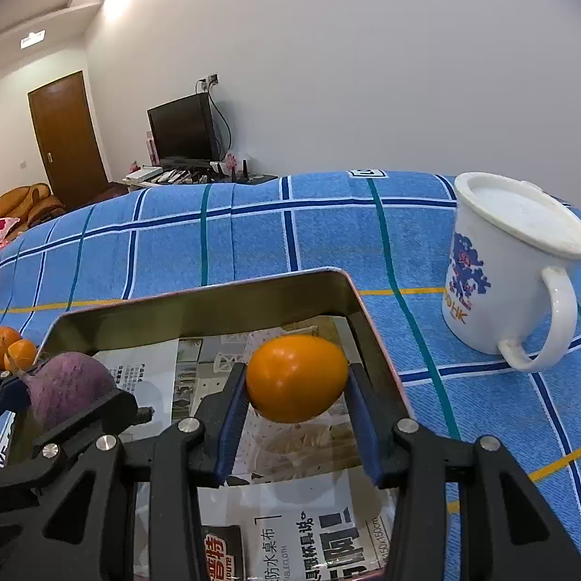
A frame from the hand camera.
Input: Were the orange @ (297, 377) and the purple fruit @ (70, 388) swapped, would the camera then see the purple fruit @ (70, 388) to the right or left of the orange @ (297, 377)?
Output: Right
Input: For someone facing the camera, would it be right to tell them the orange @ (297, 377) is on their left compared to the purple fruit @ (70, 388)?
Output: Yes
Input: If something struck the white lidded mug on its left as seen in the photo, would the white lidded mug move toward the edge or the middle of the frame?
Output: The edge
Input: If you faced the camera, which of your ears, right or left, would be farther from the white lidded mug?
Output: Right
